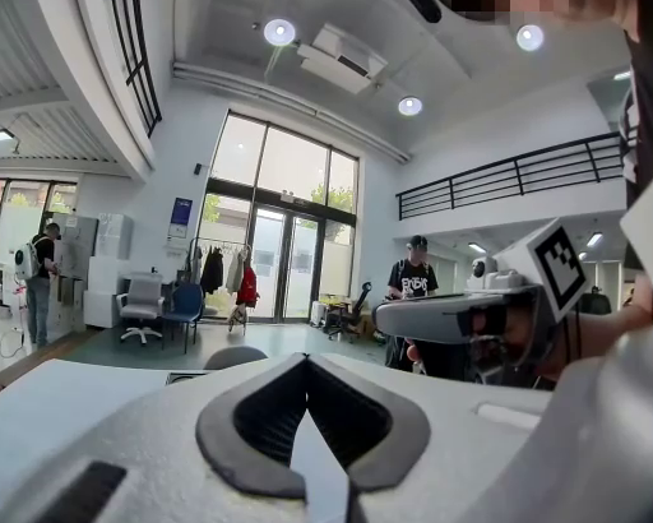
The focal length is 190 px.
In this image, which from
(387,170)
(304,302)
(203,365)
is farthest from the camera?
(387,170)

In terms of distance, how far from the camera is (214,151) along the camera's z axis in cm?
295.8

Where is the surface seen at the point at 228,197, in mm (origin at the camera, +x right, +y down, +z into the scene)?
(-1855, -1249, 3289)

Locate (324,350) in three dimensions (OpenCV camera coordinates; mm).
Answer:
(-12, 1406, 2891)

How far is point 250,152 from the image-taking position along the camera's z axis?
11.522 ft

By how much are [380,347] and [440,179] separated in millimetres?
4099

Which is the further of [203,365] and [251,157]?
[251,157]

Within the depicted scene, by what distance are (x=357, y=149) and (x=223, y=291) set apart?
4.73 metres

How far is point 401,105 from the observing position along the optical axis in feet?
11.67

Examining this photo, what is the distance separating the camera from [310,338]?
3310mm

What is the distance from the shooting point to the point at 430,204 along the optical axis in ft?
14.66

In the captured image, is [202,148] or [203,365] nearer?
[203,365]

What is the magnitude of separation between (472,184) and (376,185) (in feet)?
7.66

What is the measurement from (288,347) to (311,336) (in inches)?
28.59

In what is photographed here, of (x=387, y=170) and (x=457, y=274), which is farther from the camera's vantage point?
(x=457, y=274)

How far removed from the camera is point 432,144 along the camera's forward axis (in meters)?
4.41

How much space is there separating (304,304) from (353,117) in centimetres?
485.2

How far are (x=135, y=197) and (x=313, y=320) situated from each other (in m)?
4.10

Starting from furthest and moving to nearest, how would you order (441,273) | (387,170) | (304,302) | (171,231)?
(441,273) → (387,170) → (304,302) → (171,231)

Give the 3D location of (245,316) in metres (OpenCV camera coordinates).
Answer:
(-1.349, 0.946, 2.987)

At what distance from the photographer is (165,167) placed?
7.961ft

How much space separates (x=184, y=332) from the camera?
2.38 m

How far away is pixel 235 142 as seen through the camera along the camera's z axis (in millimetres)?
3333
